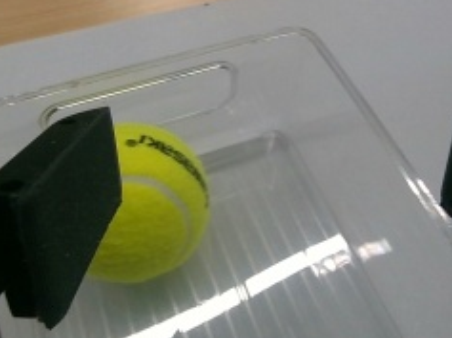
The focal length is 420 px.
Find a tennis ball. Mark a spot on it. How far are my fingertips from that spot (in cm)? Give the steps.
Where the fingertips would meet: pixel (273, 150), depth ≈ 10.8 cm
Tennis ball: pixel (147, 201), depth ≈ 14.9 cm
Ahead = object depth - fingertip depth = 14.9 - 10.8 = 4.1 cm
Right of the fingertips ≈ -4.4 cm
Down from the fingertips ≈ 1.7 cm
Straight-line distance = √(ahead² + right² + down²) = √(4.1² + (-4.4)² + 1.7²) = 6.2 cm
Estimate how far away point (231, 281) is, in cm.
20.2
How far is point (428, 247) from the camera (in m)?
0.208
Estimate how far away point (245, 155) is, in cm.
23.9
